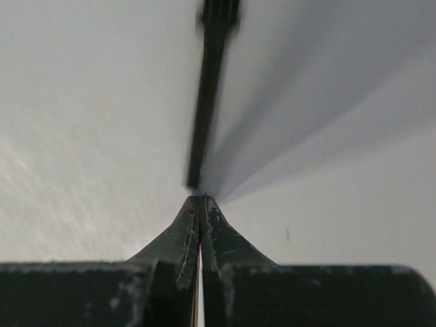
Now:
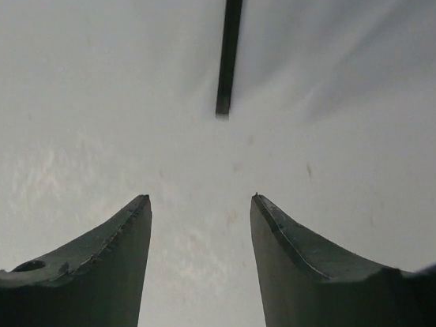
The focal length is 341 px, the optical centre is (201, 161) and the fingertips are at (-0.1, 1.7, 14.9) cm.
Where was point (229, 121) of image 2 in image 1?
[199, 190]
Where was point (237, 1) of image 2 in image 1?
[214, 67]
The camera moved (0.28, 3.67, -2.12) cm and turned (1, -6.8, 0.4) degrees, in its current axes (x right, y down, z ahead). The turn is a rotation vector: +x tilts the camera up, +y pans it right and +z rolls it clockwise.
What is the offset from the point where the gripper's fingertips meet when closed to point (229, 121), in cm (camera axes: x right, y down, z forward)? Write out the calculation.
In image 1: (199, 190)
Lens distortion: small
With the camera's turn undone = (199, 190) rotated by (-1, 6.8, -0.4) degrees = (240, 196)
Parallax in y = 196 − 121 = 75 px
Pixels from centre = 196 − 161 = 35 px
Depth = (focal length × move down − pixels from centre × move ahead) ÷ parallax = (341 × 3.67 − 35 × (-2.12)) ÷ 75 = (1251.47 − (-74.2)) ÷ 75 = 1325.67 ÷ 75 = 17.7 cm
Right of the camera = (x − centre x) × depth ÷ focal length = (229 − 201) × 17.7 ÷ 341 = 1.5 cm
Down from the camera = (y − centre y) × depth ÷ focal length = (121 − 161) × 17.7 ÷ 341 = -2.1 cm
From the fingertips = (right, down, depth) − fingertips = (1.5, -2.1, 17.7) − (-0.1, 1.7, 14.9) = (1.6, -3.8, 2.8) cm
Would closing now pinch that exact spot? no
